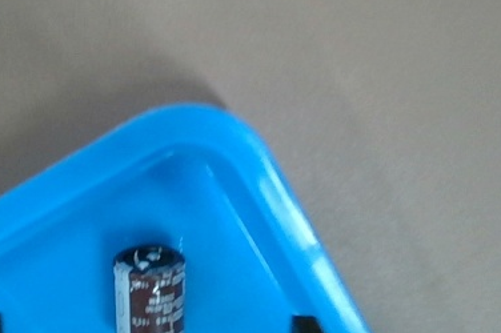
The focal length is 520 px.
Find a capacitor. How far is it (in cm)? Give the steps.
Pixel: (149, 271)
Edges: (116, 309), (183, 309)
Apparent size = 183 - 116 = 67 px
True size: about 2.7 cm
Depth = focal length * true size / apparent size = 520 * 2.7 / 67 = 21.0 cm
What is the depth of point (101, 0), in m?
0.208
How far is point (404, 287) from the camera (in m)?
0.239
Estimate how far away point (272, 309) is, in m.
0.237
